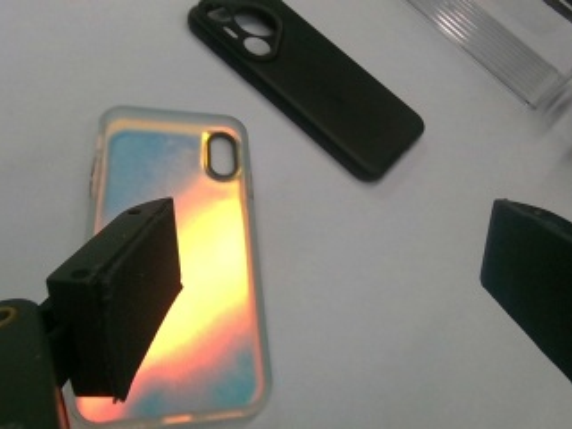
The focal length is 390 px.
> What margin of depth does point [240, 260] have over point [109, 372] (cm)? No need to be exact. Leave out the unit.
12
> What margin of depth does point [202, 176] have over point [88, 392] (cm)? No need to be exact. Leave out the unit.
13
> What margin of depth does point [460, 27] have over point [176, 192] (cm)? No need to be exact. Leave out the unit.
17
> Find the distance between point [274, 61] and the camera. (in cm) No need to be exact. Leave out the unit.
25
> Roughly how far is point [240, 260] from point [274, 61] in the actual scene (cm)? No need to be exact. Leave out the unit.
14
